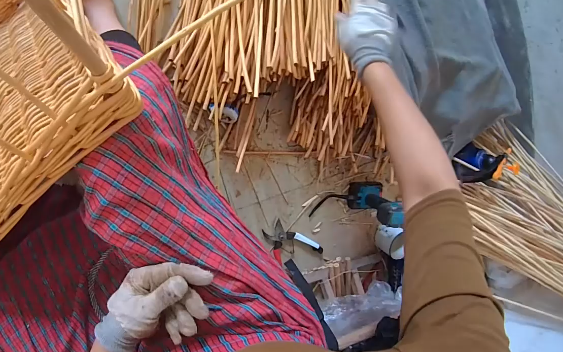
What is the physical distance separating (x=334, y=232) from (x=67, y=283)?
2.270 ft

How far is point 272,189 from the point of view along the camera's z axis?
78.3cm

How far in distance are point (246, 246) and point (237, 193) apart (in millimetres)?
367

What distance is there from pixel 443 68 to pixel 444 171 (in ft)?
1.533

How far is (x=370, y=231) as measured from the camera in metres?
0.918

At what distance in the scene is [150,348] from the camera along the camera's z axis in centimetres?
37.3

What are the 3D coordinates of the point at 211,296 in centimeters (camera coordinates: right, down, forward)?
(-8.0, 14.5, 35.1)

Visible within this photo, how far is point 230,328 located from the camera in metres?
0.374

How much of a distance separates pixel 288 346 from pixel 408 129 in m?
0.299

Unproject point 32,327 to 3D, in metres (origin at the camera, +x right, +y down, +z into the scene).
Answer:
(-0.362, 0.234, 0.318)

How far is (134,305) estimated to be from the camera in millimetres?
299

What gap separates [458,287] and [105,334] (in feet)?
1.255

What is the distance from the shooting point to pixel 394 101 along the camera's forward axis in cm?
41.0

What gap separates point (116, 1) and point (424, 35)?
693 mm

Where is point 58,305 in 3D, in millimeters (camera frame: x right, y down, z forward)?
(-350, 214, 377)

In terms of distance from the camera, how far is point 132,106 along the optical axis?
0.284 m

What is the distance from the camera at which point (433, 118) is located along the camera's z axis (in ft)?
2.481

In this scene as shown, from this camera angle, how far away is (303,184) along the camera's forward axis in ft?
2.655
